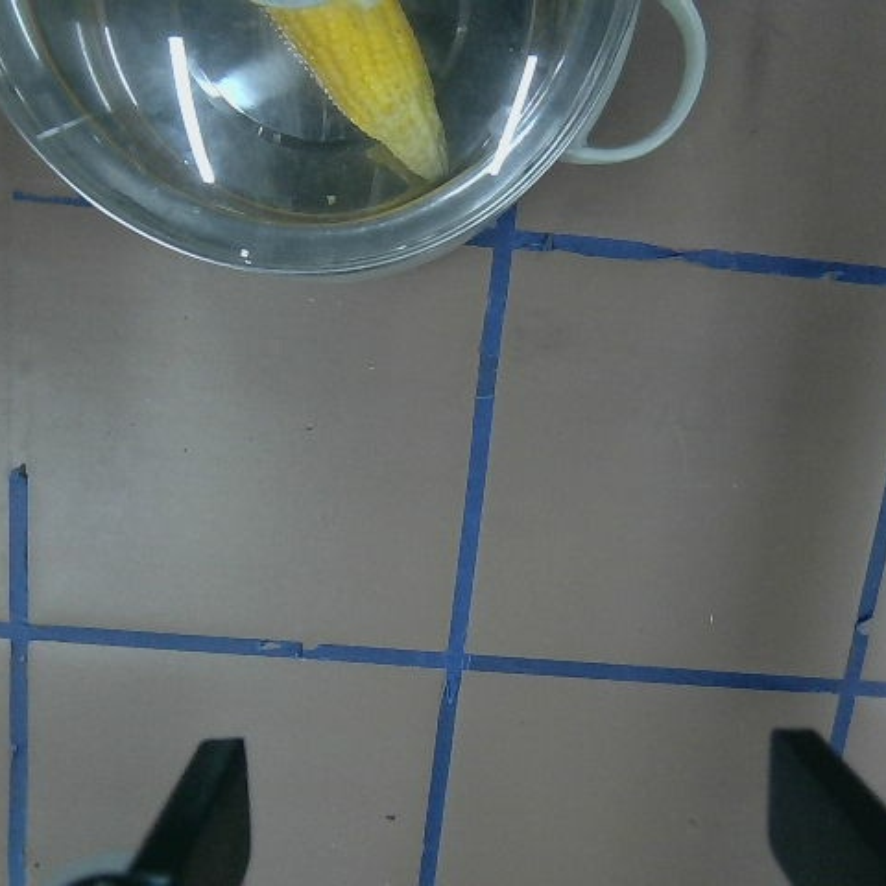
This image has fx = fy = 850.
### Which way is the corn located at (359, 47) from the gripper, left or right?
left

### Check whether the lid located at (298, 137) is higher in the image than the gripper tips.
yes

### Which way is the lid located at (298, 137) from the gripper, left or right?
left

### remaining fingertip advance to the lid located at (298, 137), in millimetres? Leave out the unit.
260

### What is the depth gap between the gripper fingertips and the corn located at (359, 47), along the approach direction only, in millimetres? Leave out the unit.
195

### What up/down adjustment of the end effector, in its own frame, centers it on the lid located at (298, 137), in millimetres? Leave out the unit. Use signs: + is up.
+179

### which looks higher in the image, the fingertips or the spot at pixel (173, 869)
the fingertips

